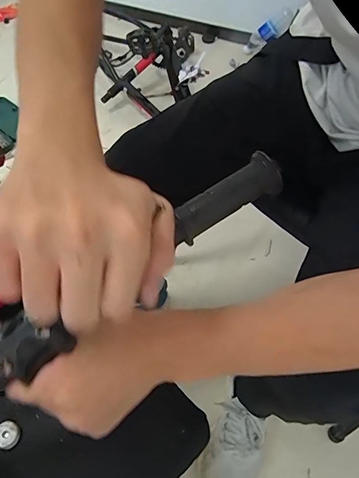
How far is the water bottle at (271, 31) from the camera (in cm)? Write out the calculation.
Edge pixels: (243, 51), (293, 13)
Actual size ~ 24.2 cm
Apparent size = sqrt((293 - 243)**2 + (51 - 13)**2) = 63 px
Focal length ~ 370 px
Depth = focal length * actual size / apparent size = 370 * 24.2 / 63 = 142.1 cm
